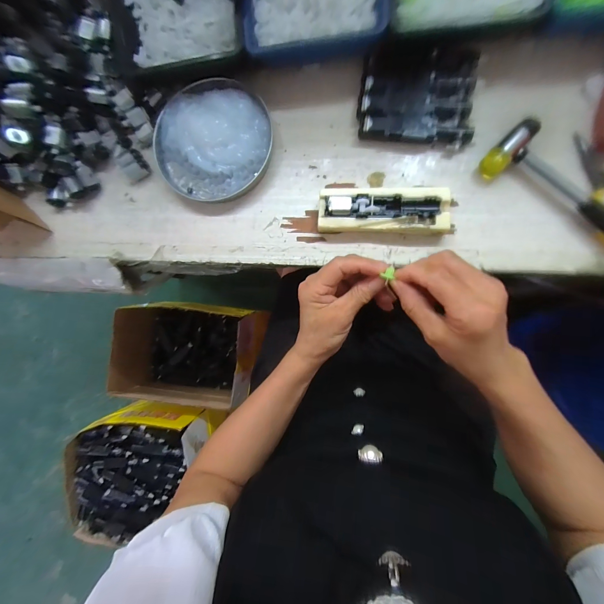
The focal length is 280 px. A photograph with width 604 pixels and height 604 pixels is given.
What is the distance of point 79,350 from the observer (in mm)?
1270

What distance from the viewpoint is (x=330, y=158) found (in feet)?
1.098

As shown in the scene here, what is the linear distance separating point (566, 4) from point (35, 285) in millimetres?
687

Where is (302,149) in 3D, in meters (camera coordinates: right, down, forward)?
(0.000, -0.185, 0.340)

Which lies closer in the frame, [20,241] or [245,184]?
[245,184]

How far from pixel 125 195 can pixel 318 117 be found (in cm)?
26.4

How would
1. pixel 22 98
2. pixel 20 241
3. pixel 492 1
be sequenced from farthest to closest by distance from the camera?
pixel 20 241, pixel 22 98, pixel 492 1

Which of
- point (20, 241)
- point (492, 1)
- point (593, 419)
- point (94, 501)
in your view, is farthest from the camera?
point (94, 501)

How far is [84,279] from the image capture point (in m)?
0.383

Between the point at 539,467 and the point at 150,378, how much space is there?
831 millimetres

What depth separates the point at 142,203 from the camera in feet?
1.188

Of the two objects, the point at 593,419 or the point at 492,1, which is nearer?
the point at 492,1

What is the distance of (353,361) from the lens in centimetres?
39.4

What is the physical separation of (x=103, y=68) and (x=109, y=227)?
0.179 metres

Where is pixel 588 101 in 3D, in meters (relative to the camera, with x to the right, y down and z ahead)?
(0.303, -0.212, 0.297)

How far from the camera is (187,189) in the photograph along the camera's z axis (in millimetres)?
355

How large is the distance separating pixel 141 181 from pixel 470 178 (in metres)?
0.397

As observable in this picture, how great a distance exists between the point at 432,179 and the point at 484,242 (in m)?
0.091

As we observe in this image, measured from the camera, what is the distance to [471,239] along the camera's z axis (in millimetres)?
312

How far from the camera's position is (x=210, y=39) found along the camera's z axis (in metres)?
0.322

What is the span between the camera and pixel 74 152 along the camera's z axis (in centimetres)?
34.5

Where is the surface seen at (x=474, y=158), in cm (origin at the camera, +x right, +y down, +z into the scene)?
(19.4, -16.1, 31.5)

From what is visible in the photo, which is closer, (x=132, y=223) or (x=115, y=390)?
(x=132, y=223)
